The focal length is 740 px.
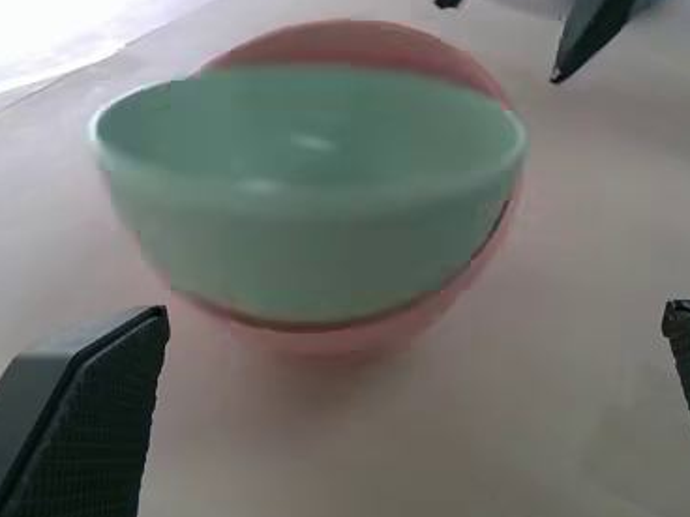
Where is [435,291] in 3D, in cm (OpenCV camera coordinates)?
(2.6, 0.9, 21.2)

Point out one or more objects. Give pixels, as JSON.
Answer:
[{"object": "pink bowl", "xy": [347, 338]}]

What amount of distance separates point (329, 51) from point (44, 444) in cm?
22.2

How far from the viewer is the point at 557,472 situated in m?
0.220

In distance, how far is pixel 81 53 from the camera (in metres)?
0.412

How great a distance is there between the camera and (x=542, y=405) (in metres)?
0.238

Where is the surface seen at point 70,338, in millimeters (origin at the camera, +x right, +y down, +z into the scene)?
(-32, 9, 87)

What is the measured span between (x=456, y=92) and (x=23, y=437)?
0.207 metres

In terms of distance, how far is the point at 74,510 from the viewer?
7.0 cm

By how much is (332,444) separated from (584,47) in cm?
16.5

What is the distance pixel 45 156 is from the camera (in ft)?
1.117

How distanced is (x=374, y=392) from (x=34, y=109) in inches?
9.49

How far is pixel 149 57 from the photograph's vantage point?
16.18 inches

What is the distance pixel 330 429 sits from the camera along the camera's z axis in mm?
228

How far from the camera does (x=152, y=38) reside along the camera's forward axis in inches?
16.84
